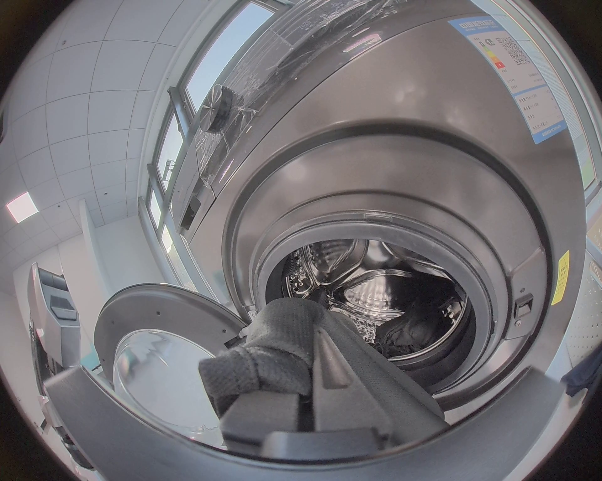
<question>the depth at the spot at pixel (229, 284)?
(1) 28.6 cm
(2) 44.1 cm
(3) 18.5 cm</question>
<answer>(1) 28.6 cm</answer>
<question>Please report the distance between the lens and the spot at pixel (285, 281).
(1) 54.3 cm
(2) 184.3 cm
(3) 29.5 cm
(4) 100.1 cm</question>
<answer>(3) 29.5 cm</answer>
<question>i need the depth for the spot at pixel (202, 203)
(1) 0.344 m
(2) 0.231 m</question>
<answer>(2) 0.231 m</answer>
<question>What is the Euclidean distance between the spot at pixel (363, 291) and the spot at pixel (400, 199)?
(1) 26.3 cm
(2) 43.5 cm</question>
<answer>(2) 43.5 cm</answer>
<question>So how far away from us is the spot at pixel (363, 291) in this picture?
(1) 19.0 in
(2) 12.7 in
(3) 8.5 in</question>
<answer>(1) 19.0 in</answer>
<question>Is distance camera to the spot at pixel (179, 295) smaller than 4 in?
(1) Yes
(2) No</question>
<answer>(2) No</answer>
